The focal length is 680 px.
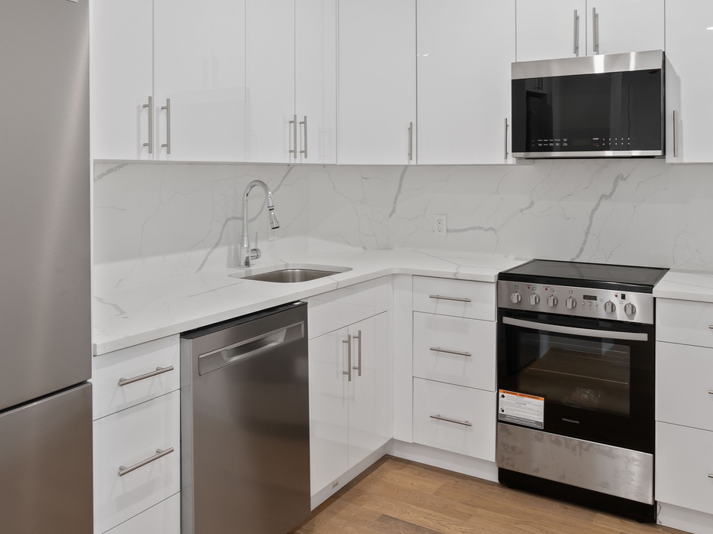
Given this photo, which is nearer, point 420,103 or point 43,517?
point 43,517

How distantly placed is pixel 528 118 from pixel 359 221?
122 centimetres

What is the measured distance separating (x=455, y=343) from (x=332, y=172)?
1.28 meters

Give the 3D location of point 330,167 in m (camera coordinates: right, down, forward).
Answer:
(-0.16, -0.59, 3.89)

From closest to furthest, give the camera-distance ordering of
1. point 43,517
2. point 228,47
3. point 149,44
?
point 43,517
point 149,44
point 228,47

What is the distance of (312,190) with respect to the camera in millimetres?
3845

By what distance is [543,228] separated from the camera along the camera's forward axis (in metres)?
3.51

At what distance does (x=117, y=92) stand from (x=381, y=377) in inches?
69.5

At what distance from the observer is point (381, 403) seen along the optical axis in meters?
3.24

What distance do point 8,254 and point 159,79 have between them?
3.26 feet

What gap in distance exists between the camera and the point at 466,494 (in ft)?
10.2

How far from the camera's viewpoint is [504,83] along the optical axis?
127 inches

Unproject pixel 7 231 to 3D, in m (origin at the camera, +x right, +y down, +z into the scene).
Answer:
(-0.78, -0.08, 1.49)

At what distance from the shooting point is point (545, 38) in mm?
3113

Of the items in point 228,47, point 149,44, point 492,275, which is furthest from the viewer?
point 492,275

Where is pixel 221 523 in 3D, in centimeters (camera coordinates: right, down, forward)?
(-43, 80, 224)

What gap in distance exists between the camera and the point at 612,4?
2.95m

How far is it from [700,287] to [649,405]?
504 millimetres

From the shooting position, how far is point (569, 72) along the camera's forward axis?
9.69ft

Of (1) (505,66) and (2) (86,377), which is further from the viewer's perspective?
(1) (505,66)

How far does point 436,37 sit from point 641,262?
4.82 feet

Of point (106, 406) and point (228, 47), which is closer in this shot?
point (106, 406)

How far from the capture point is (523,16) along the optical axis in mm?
3150
